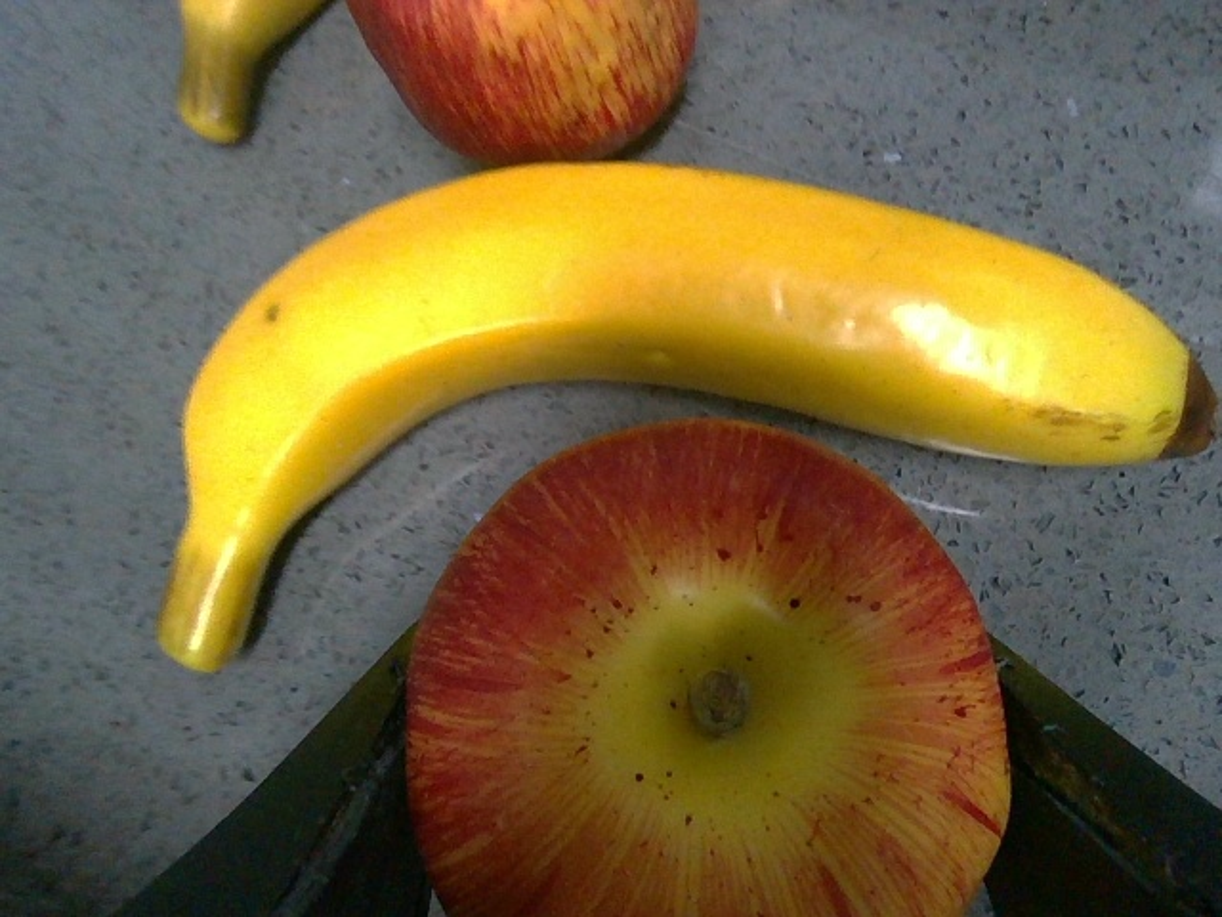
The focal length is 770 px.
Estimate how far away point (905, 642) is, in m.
0.071
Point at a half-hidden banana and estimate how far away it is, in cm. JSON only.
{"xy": [231, 37], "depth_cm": 19.4}
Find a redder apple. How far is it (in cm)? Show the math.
Pixel: (701, 677)
Edge pixels: (409, 668), (993, 668)
Apparent span = 993 - 409 = 584 px
Real span ≈ 5.6 cm
Depth = focal length × real span / apparent span = 770 × 5.6 / 584 = 7.4 cm
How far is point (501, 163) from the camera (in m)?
0.162
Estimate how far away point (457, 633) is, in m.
0.073
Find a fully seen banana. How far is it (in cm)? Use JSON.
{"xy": [884, 319], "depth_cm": 12.1}
